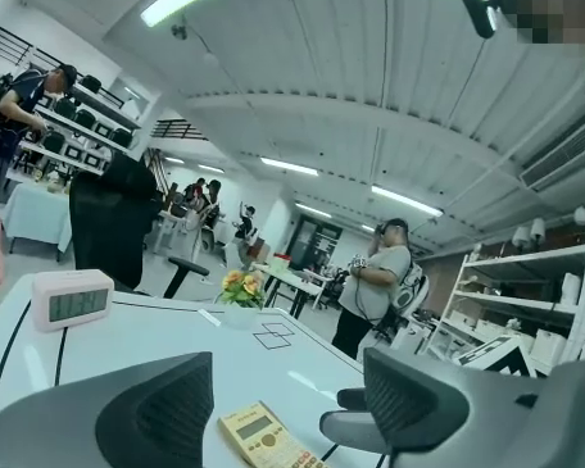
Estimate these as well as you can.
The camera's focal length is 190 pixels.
Determine whether the spot at pixel (243, 105) is positioned at a distance of less than 5.8 meters from the camera. Yes or no? Yes
Determine whether the spot at pixel (141, 348) is positioned at a distance of less than 0.11 meters from the camera. Yes or no? No
Determine whether the spot at pixel (184, 108) is positioned at a distance of less than 1.5 meters from the camera. Yes or no? No
Determine whether the spot at pixel (320, 96) is positioned at a distance of less than 1 meter from the camera. Yes or no? No
